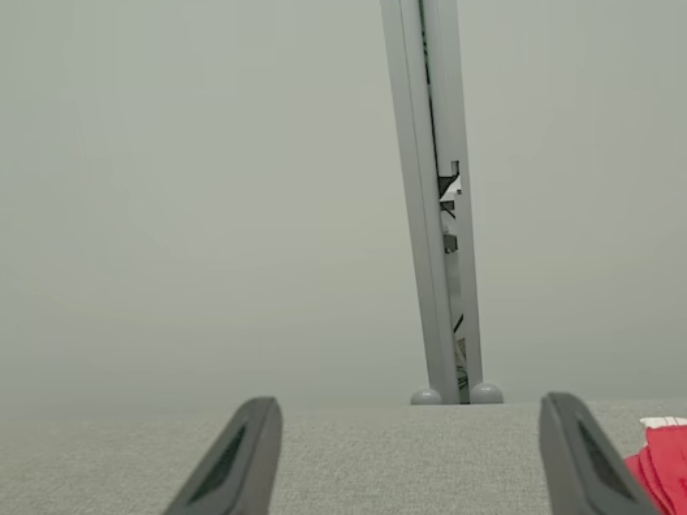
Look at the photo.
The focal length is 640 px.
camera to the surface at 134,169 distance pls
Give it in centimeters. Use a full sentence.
From the lens, the surface at 134,169 is about 73.9 centimeters away.

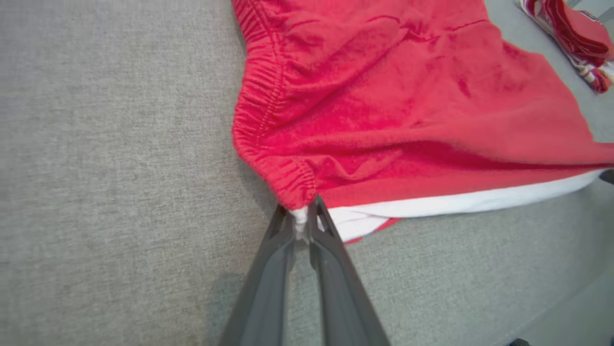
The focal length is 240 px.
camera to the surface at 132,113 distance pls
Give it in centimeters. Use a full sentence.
From the lens, the surface at 132,113 is about 11.3 centimeters away.

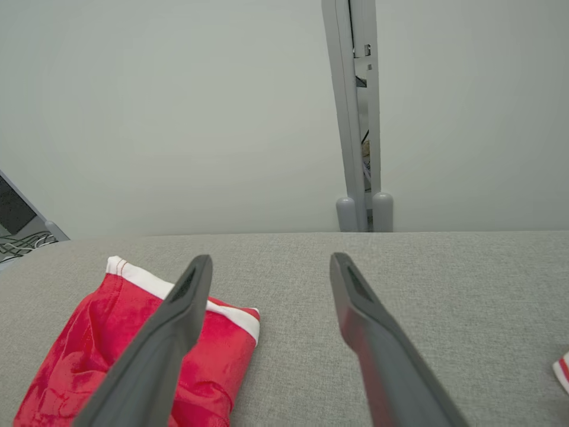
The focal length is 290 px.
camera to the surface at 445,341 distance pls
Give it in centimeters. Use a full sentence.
From the lens, the surface at 445,341 is about 25.0 centimeters away.

